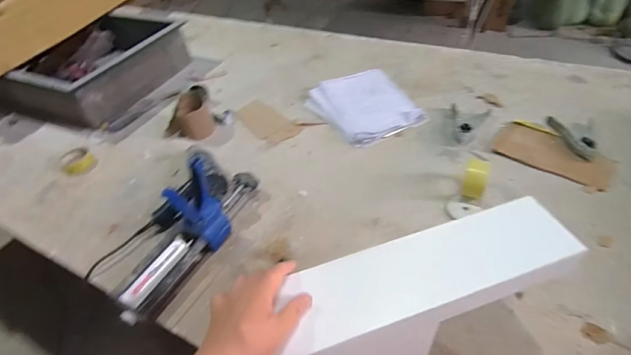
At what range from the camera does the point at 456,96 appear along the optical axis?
106.5 cm

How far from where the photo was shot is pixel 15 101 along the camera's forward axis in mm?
1251

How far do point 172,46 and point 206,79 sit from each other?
7.11 inches

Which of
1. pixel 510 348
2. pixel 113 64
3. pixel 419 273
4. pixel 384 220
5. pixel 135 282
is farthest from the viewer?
pixel 113 64

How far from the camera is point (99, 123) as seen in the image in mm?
1139

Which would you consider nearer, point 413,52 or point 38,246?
point 38,246

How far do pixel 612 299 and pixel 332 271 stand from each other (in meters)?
0.519

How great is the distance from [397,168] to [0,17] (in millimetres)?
1371

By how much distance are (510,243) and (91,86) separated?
1.168 meters

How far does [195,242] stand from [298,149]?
37.9 cm

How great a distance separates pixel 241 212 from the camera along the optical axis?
0.839 metres

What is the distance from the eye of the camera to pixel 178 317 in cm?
67.8

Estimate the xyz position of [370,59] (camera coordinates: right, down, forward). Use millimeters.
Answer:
(190, -407, 1266)

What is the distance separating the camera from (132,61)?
3.886 ft

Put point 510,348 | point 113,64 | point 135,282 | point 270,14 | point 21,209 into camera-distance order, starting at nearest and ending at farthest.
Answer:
1. point 510,348
2. point 135,282
3. point 21,209
4. point 113,64
5. point 270,14

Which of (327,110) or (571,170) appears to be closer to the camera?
(571,170)

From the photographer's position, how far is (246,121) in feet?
3.605

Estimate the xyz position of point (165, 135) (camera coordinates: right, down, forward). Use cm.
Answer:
(-44.0, -12.3, 107.6)

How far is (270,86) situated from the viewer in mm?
1283

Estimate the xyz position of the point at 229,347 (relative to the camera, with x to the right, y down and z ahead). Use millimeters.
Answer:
(-83, 163, 351)

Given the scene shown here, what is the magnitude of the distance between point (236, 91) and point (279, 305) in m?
0.982

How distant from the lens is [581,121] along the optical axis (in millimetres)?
933
